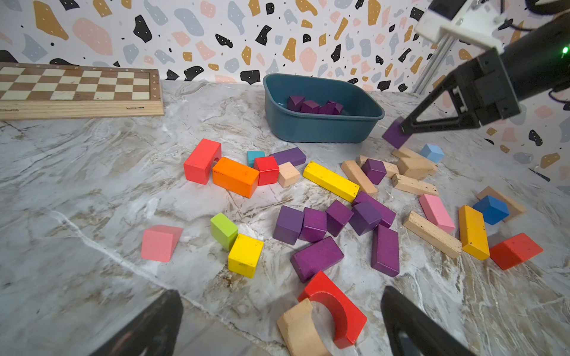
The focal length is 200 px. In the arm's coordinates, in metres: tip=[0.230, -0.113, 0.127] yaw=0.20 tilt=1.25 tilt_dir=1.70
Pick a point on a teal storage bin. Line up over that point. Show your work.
Teal storage bin: at (320, 129)
Going straight down, the gripper lands at: (255, 342)
Error right in the picture ≈ 0.093 m
Error up in the picture ≈ 0.302 m
Picture right, in the arm's axes = (cos(yaw), sin(yaw)) = (cos(0.20), sin(0.20)) = (0.980, 0.199)
Picture up, in the arm's axes = (-sin(yaw), cos(yaw)) = (-0.199, 0.980)
Move = error right * picture right + error up * picture up = 0.093 * (0.980, 0.199) + 0.302 * (-0.199, 0.980) = (0.031, 0.314) m
Goal = tip + move = (0.230, -0.113) + (0.031, 0.314) = (0.261, 0.201) m
Distance to move = sqrt(0.031^2 + 0.314^2) = 0.316 m
Lined up before the move (within 0.02 m)? 0.316 >= 0.02, so no
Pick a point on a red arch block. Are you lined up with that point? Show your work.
Red arch block: at (339, 308)
Going straight down, the gripper lands at: (255, 342)
Error right in the picture ≈ 0.075 m
Error up in the picture ≈ 0.024 m
Picture right, in the arm's axes = (cos(yaw), sin(yaw)) = (cos(0.20), sin(0.20)) = (0.980, 0.199)
Picture up, in the arm's axes = (-sin(yaw), cos(yaw)) = (-0.199, 0.980)
Move = error right * picture right + error up * picture up = 0.075 * (0.980, 0.199) + 0.024 * (-0.199, 0.980) = (0.069, 0.038) m
Goal = tip + move = (0.230, -0.113) + (0.069, 0.038) = (0.299, -0.075) m
Distance to move = sqrt(0.069^2 + 0.038^2) = 0.079 m
Lined up (within 0.02 m)? 0.079 >= 0.02, so no
